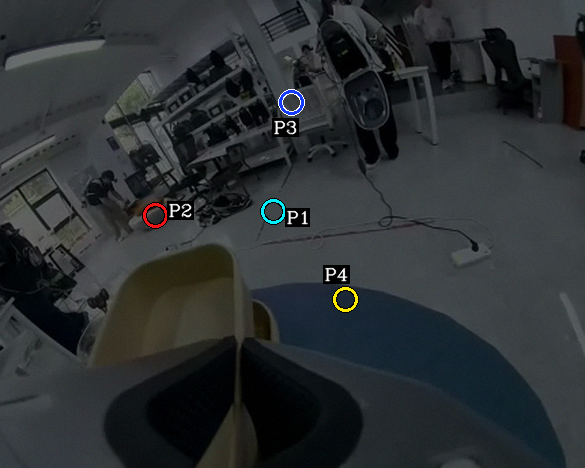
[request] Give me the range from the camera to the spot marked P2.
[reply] Approximately 2.78 m.
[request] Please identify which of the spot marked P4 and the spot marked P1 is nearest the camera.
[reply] The spot marked P4.
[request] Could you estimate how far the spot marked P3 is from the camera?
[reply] Approximately 2.19 m.
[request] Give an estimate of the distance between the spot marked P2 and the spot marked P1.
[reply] Approximately 2.16 m.
